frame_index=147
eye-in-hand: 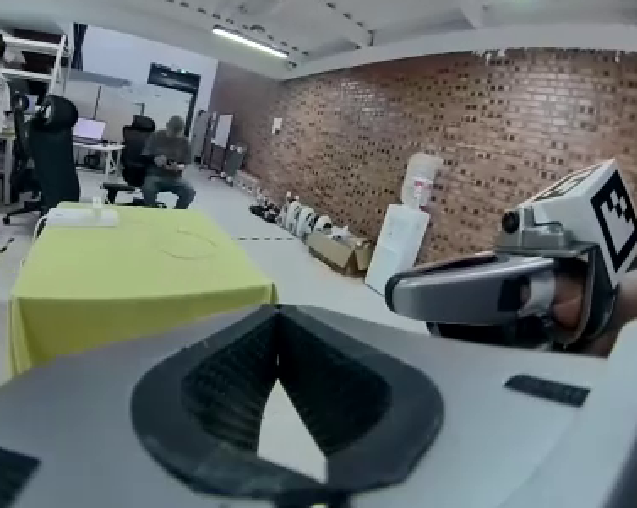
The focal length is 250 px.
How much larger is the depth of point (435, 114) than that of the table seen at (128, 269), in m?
about 1.67 meters

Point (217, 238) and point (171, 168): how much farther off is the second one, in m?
about 1.38 meters

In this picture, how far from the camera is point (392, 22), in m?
about 2.20 meters

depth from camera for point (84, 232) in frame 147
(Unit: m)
about 0.57 meters

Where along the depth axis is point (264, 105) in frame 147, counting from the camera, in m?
about 4.56 meters

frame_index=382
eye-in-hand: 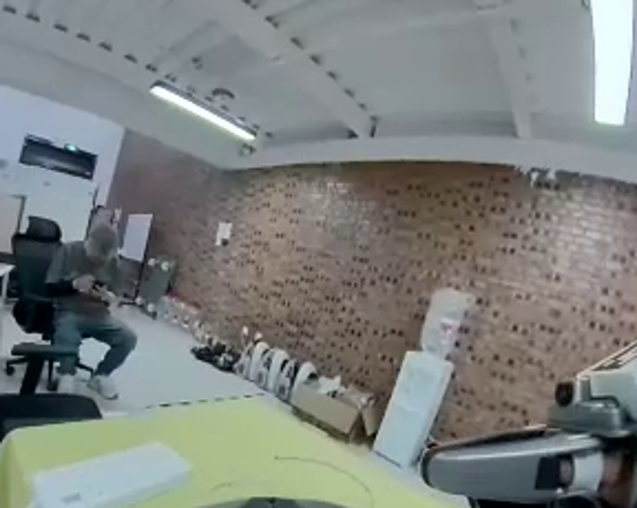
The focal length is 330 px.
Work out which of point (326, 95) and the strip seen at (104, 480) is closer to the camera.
the strip seen at (104, 480)

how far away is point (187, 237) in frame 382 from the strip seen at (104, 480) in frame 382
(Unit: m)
about 5.06 meters

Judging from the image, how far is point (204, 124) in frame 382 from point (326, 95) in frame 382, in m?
about 1.93 meters

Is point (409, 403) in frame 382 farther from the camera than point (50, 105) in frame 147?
yes

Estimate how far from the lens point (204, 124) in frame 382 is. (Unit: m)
about 4.16 meters

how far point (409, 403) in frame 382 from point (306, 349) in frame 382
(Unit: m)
about 1.29 meters

